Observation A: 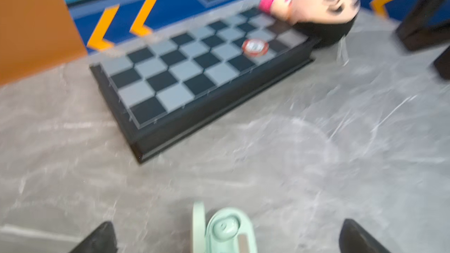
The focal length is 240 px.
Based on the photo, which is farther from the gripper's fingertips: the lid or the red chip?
the red chip

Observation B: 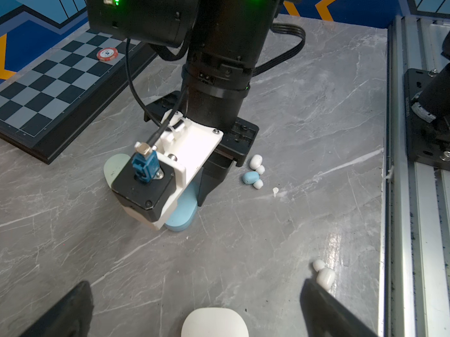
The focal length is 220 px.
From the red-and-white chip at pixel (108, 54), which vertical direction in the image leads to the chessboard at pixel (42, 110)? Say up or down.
down

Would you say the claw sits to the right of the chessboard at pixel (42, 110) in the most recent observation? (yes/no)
yes

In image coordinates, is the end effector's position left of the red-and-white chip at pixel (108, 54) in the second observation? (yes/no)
no

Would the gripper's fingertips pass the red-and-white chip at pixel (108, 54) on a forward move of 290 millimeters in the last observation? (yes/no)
no

